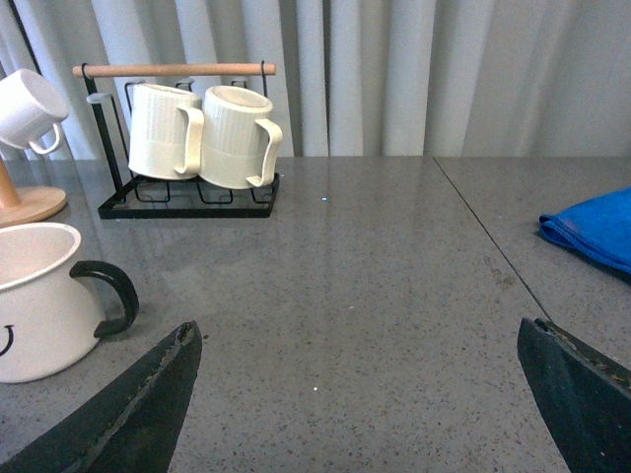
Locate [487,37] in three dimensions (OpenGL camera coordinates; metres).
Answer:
(0.288, 0.342, -0.652)

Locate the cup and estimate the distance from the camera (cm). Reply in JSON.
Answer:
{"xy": [44, 305], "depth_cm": 25.9}

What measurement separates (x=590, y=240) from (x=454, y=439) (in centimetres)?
29.9

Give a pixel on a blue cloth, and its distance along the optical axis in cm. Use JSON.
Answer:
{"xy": [592, 232], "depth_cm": 42.7}

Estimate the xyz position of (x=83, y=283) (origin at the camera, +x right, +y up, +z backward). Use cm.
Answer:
(-17.0, -3.1, -28.5)

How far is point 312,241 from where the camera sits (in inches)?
18.08

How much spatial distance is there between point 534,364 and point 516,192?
0.556m

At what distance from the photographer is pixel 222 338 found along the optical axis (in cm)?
32.2

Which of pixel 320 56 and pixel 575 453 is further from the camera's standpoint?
pixel 320 56

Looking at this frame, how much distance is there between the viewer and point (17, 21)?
0.618 m

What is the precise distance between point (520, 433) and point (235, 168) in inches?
14.45

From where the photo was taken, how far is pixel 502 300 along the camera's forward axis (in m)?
0.363

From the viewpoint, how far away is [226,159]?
0.445 m

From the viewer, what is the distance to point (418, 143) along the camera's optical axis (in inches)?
28.99

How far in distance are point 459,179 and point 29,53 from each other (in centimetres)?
74.0

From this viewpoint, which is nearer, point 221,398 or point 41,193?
point 221,398

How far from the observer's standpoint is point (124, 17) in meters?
0.613

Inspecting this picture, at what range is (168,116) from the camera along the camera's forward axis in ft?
1.428

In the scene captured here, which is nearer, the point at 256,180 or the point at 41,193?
the point at 256,180
